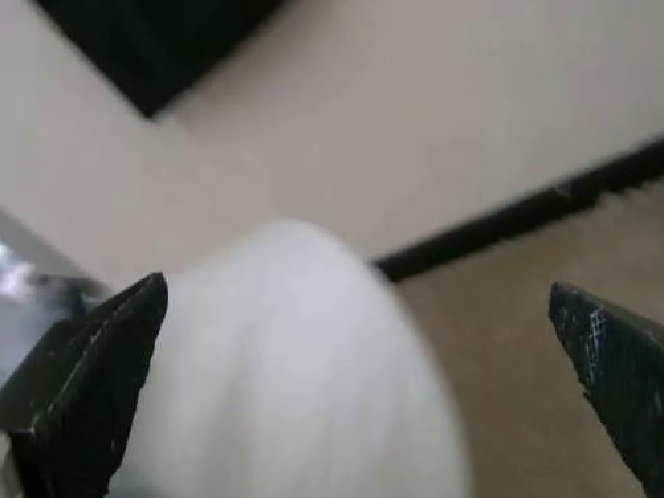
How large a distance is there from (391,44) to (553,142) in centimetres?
22.6

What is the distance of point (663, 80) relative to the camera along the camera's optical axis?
0.481 m

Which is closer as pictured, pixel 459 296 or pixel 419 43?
pixel 419 43

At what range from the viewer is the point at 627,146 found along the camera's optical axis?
0.538 m

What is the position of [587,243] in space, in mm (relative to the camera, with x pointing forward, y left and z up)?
(578, -333, 5)

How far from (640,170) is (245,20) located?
19.33 inches

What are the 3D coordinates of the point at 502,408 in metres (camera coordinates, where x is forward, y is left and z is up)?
(0.551, -0.216, -0.153)

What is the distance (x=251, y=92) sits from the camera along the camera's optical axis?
0.526m

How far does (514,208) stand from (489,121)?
0.416 feet

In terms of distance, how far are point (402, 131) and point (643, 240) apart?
308 millimetres

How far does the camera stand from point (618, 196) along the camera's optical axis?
57.5cm

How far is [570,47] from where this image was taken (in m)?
0.466

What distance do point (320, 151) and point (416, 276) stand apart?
0.247 metres

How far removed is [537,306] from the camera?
0.580 meters

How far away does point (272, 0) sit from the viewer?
0.422m

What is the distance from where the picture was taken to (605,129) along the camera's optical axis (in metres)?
0.524

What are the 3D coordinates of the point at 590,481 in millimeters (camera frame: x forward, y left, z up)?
(466, -277, -188)

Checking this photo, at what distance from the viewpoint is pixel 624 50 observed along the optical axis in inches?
18.30

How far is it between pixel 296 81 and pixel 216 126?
122 mm
